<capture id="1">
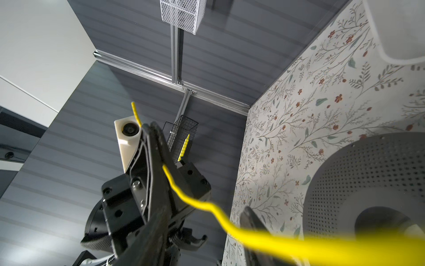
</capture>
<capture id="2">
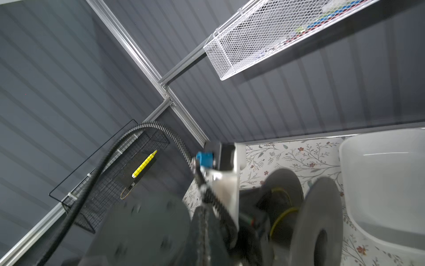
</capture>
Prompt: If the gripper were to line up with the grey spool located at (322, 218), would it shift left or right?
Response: right

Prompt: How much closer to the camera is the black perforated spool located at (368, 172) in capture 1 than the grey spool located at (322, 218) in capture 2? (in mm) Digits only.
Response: 41

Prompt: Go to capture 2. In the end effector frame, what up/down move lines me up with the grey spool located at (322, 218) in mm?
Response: down by 111

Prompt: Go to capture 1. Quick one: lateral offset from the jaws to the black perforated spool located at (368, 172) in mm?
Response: right by 187

